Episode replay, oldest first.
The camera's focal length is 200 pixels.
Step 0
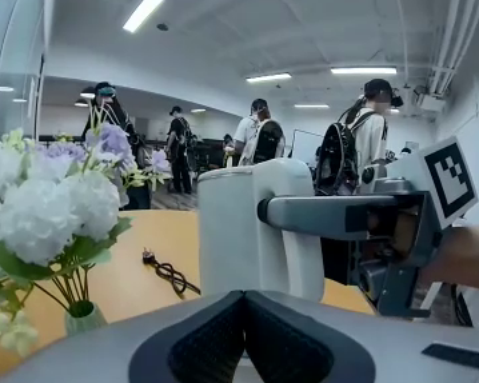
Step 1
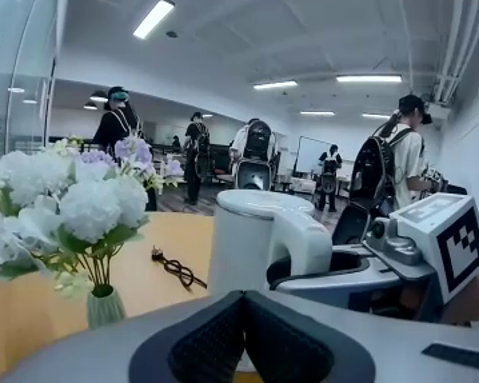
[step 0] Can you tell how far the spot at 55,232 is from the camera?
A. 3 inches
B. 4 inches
A. 3 inches
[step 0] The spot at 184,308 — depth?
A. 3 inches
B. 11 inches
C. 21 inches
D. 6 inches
A. 3 inches
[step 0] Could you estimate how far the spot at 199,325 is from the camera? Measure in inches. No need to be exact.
3 inches
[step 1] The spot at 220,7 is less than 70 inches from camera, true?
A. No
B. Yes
A. No
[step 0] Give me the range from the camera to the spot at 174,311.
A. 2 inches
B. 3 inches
B. 3 inches
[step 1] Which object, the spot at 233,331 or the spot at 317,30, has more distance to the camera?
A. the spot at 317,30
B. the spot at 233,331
A. the spot at 317,30
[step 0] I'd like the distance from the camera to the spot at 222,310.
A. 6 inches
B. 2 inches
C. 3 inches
C. 3 inches
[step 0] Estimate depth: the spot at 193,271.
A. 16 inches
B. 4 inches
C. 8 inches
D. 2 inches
A. 16 inches
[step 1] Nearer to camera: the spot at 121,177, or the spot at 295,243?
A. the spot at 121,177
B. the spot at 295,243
A. the spot at 121,177
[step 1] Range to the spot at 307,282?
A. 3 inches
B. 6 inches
B. 6 inches
